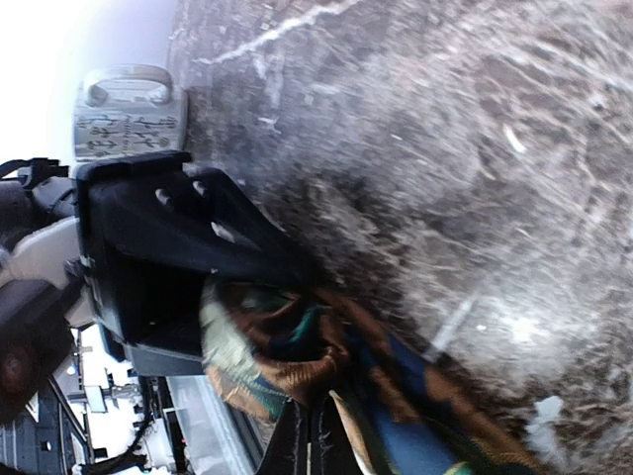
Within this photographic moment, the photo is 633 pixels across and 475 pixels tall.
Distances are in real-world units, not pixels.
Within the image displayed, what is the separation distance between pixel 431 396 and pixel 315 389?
29 mm

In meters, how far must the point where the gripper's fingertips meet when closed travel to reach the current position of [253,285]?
0.044

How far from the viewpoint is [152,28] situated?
1.610 ft

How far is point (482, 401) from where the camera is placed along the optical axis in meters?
0.068

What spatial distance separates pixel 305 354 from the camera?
87 mm

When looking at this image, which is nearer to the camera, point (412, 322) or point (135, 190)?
point (412, 322)

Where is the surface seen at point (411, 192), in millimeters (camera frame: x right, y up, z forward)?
(27, 12, 86)

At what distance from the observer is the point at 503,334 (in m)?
0.064

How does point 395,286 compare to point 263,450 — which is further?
point 263,450

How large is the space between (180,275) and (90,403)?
3.557m

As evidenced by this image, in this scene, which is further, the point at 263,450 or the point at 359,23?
the point at 263,450

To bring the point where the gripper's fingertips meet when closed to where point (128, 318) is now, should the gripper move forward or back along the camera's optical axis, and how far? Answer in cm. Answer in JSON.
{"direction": "forward", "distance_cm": 3.9}

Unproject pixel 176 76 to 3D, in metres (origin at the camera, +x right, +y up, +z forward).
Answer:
(-0.179, 0.220, 0.403)

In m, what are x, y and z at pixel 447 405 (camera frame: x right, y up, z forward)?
(0.033, -0.040, 0.070)

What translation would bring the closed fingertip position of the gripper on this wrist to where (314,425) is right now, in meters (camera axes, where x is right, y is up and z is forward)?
(0.001, 0.007, -0.020)

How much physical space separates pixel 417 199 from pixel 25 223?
0.635ft

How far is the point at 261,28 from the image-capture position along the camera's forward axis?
6.32 inches

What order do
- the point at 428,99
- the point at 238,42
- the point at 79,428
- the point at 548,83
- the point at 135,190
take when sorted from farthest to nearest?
the point at 79,428, the point at 238,42, the point at 135,190, the point at 428,99, the point at 548,83

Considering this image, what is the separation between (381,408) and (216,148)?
0.687 feet

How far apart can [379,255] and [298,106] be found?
7.3cm

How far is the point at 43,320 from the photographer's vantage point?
3.75 inches

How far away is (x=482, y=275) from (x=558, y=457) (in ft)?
0.153

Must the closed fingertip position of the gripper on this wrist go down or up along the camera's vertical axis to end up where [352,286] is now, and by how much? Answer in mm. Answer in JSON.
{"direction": "up", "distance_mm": 36}

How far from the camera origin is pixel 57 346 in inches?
4.05

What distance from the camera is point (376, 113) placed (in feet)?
0.311

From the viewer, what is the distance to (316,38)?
0.388 feet

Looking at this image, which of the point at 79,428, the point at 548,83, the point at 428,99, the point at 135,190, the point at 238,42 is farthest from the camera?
the point at 79,428
